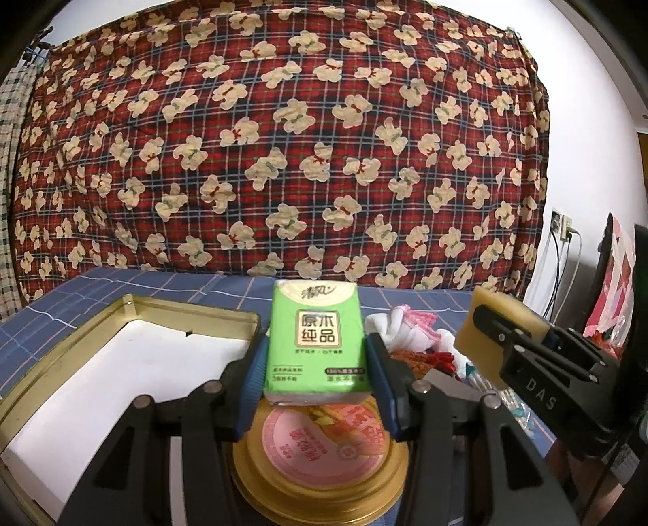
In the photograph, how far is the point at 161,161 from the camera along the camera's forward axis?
38.3 centimetres

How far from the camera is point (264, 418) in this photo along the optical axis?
0.134 meters

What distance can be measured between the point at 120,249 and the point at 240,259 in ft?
1.084

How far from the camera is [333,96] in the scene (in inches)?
14.88

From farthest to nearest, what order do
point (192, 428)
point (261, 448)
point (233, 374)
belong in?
1. point (261, 448)
2. point (233, 374)
3. point (192, 428)

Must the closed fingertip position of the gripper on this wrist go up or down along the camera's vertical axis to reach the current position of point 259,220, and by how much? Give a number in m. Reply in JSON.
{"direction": "up", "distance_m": 0.143}

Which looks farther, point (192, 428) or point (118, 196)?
point (118, 196)

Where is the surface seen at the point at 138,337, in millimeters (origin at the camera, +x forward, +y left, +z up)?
(242, 221, -76)

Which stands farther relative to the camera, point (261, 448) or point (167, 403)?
point (261, 448)

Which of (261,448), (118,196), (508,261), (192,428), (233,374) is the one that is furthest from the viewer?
(508,261)

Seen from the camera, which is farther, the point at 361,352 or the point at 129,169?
the point at 129,169

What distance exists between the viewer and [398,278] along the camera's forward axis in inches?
21.67

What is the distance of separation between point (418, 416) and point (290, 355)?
0.063 metres

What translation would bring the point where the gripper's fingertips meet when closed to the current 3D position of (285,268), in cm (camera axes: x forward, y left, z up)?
(38.4, 6.5, 5.2)

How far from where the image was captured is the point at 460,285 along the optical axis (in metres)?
0.567

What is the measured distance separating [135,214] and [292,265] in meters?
0.372

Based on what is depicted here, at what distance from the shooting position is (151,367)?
0.205m

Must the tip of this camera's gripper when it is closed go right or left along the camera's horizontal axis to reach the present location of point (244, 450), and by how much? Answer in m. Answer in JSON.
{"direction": "left", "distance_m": 0.041}

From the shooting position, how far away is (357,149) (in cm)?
43.0

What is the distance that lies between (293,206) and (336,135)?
162 millimetres

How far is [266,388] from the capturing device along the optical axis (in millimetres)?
100

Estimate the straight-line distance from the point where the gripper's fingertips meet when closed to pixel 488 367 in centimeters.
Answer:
12.8

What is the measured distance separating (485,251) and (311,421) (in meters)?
0.627

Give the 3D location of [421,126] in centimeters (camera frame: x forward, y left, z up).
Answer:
(42.6, -22.5, 32.2)

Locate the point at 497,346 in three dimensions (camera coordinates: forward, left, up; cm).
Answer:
(13.3, -12.5, -4.8)

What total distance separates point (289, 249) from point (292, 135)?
0.225 meters

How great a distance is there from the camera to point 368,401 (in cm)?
15.5
